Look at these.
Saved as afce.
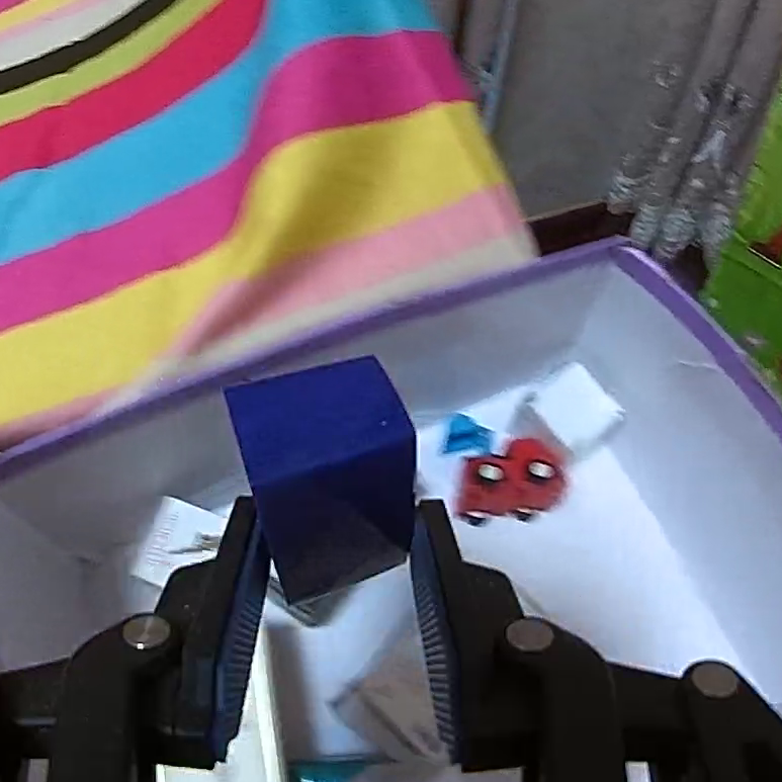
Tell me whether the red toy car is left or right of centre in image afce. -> Right
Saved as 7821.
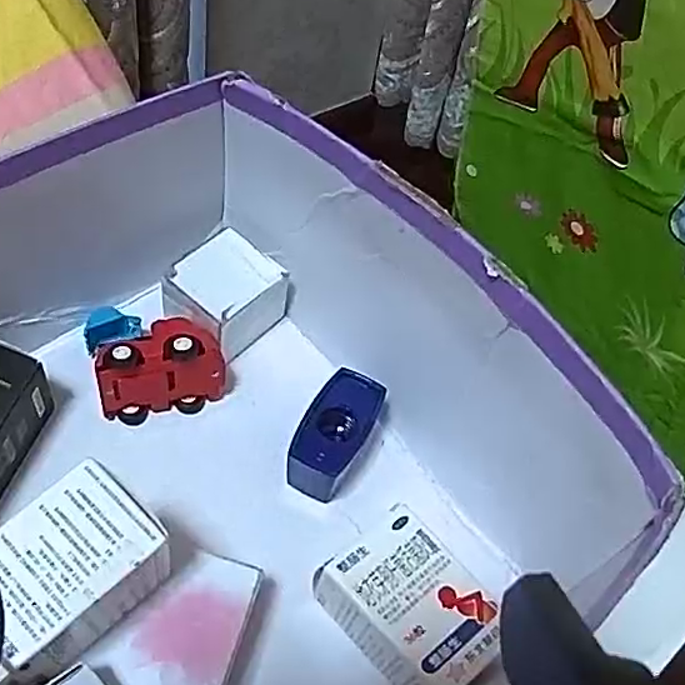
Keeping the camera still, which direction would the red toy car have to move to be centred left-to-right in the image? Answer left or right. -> Right
